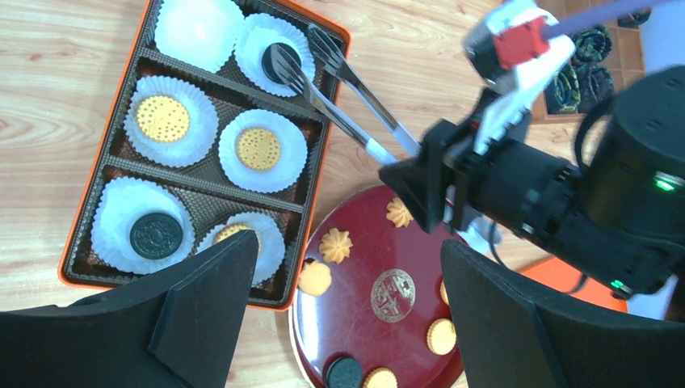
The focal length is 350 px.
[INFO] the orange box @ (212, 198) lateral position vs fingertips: 14.5 centimetres to the left.
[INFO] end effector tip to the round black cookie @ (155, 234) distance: 26.3 centimetres.
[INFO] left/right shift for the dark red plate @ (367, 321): 2.3 centimetres to the right.
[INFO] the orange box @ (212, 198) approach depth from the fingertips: 15.0 centimetres.
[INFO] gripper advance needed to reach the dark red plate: 8.4 centimetres.
